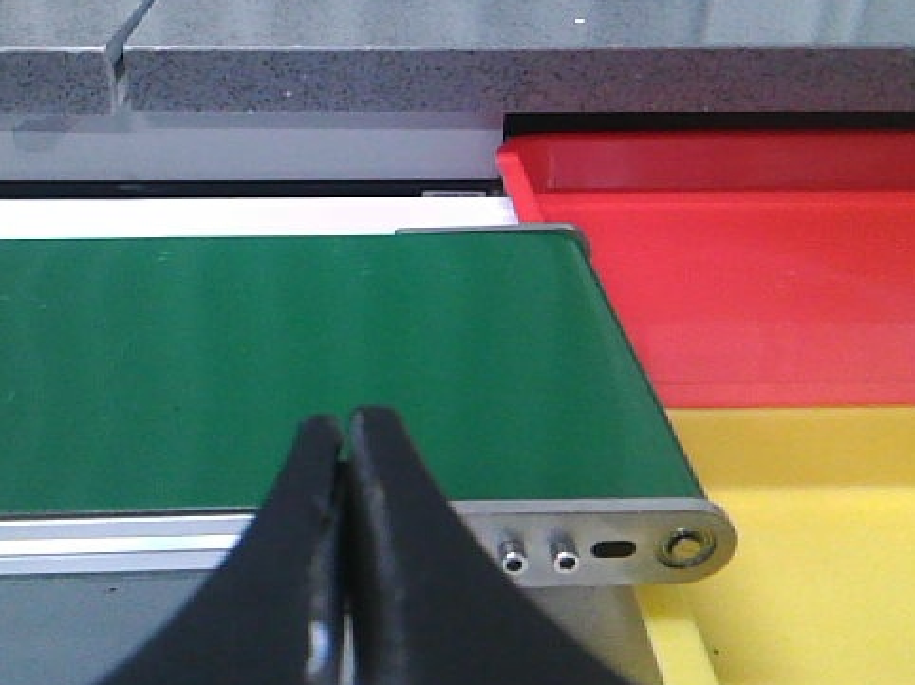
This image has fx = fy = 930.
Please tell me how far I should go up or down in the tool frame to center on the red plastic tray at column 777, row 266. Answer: Shift 4.6 inches down.
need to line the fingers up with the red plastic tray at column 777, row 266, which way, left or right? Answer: Right, as far as I can tell.
